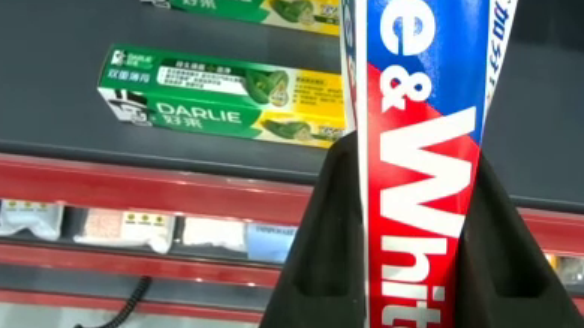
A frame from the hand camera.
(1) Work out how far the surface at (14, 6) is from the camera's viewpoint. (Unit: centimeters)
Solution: 39 cm.
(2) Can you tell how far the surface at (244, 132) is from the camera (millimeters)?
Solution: 343 mm.
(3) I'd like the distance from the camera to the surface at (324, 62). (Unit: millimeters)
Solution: 378 mm.
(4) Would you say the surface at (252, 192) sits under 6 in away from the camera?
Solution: No.
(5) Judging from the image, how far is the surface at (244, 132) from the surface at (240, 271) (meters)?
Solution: 0.45 m.
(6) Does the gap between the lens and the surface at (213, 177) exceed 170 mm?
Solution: Yes.
